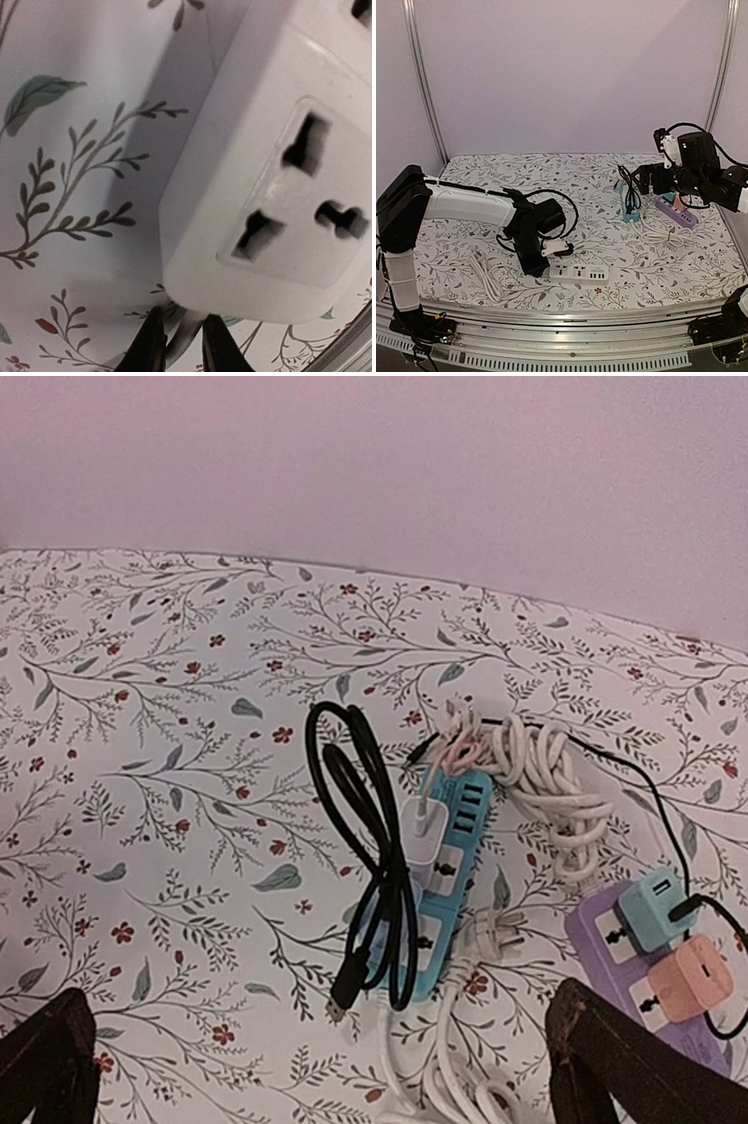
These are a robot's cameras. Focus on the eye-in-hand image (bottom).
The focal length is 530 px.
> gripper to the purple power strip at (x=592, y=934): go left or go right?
Right.
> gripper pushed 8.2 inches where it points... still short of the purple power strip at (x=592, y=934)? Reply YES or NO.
NO.
